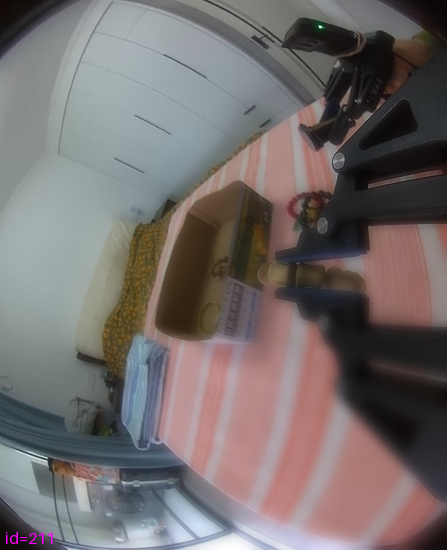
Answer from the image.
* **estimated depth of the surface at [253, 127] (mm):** 1731
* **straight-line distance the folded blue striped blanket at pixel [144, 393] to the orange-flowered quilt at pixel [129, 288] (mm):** 1854
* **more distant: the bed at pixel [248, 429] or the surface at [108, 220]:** surface at [108, 220]
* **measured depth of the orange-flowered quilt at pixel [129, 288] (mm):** 2103
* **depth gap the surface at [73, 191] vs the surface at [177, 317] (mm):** 1672
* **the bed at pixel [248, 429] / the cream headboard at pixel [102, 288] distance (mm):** 2294
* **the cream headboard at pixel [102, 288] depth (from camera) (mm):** 2063
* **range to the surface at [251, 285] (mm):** 331
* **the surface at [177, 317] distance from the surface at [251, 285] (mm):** 203
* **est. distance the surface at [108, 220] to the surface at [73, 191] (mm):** 699
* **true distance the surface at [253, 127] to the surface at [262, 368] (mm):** 2194
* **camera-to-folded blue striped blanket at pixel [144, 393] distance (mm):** 461
